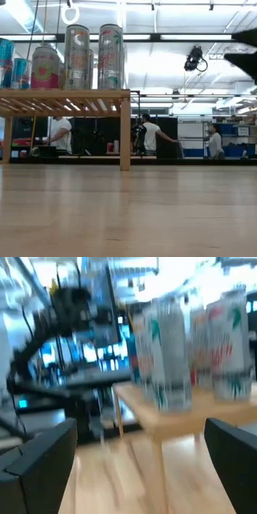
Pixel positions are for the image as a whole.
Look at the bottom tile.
forward distance from the jaw tips along the gripper's axis to the cans at (166,357)	21.6 cm
the cans at (166,357) left/right from fingers	right by 5.2 cm
